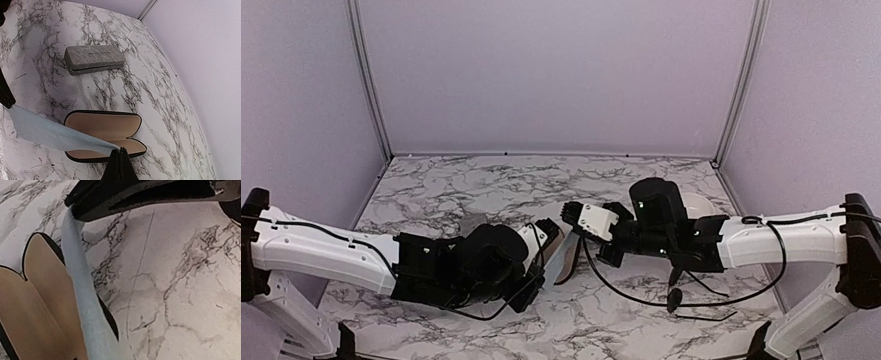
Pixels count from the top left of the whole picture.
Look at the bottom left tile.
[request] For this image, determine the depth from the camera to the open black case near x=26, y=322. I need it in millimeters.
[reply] about 238 mm
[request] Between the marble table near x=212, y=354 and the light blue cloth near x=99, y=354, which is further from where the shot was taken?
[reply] the marble table
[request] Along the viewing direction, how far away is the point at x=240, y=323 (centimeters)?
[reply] about 25.3 cm
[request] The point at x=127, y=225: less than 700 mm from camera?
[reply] yes
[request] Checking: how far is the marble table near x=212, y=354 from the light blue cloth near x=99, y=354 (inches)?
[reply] about 6.8 in
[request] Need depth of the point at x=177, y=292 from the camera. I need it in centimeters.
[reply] about 27.7 cm
